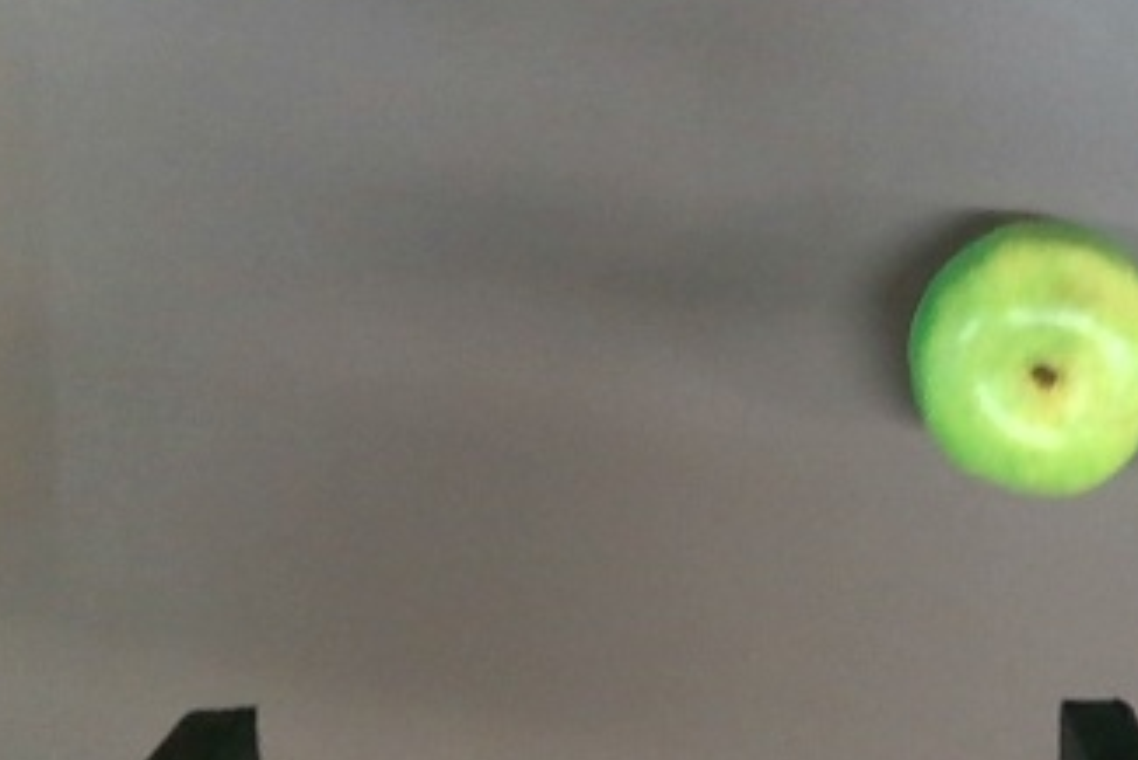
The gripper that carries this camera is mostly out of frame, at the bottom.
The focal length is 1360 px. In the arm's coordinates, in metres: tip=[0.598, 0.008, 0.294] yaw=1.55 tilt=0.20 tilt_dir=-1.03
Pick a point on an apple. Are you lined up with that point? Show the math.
Apple: at (1041, 351)
Where the gripper would land: (861, 218)
Error right in the image ~ 0.057 m
Error up in the image ~ -0.025 m
Image right, in the arm's axes = (cos(yaw), sin(yaw)) = (cos(1.55), sin(1.55)) = (0.021, 1.000)
Image up, in the arm's axes = (-sin(yaw), cos(yaw)) = (-1.000, 0.021)
Move = error right * image right + error up * image up = 0.057 * (0.021, 1.000) + (-0.025) * (-1.000, 0.021) = (0.026, 0.056) m
Target = tip + move = (0.598, 0.008) + (0.026, 0.056) = (0.624, 0.064) m
Distance to move = sqrt(0.026**2 + 0.056**2) = 0.062 m
Lined up (within 0.02 m)? 0.062 >= 0.02, so no
